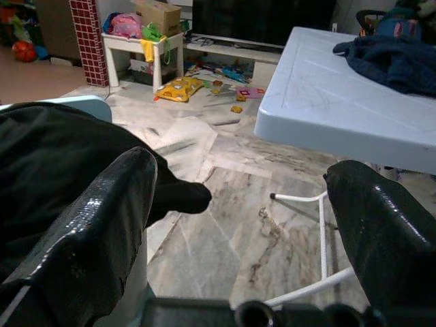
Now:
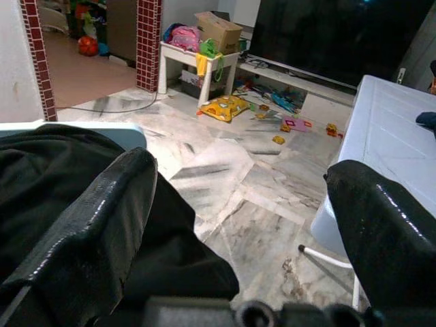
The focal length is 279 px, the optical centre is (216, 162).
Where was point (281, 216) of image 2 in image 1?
[250, 174]
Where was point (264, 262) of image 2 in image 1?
[242, 214]
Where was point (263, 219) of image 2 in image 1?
[235, 179]
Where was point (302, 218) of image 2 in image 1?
[269, 172]
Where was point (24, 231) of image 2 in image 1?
[28, 170]
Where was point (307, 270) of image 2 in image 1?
[280, 212]
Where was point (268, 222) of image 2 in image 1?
[239, 181]
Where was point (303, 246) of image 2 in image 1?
[274, 194]
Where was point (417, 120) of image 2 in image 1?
[334, 51]
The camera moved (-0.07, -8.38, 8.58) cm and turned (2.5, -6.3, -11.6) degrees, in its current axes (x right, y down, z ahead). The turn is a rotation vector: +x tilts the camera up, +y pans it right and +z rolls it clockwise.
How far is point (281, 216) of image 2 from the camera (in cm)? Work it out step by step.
In image 1: (250, 174)
Lens distortion: small
Without the rotation = (250, 174) rotated by (-2.5, 6.3, 11.6) degrees = (277, 196)
Parallax in y = 196 - 216 = -20 px
Pixels from centre = 196 - 162 = 34 px
Depth = (focal length * move down - pixels from centre * move ahead) / parallax = (279 * (-8.38) - 34 * 8.58) / (-20) = (-2338.02 - 291.72) / (-20) = -2629.74 / (-20) = 131.5 cm
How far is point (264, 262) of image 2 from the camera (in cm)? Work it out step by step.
In image 1: (242, 214)
Lens distortion: small
Without the rotation = (242, 214) rotated by (-2.5, 6.3, 11.6) degrees = (261, 235)
Parallax in y = 235 - 262 = -27 px
Pixels from centre = 235 - 162 = 73 px
Depth = (focal length * move down - pixels from centre * move ahead) / parallax = (279 * (-8.38) - 73 * 8.58) / (-27) = (-2338.02 - 626.34) / (-27) = -2964.36 / (-27) = 109.8 cm
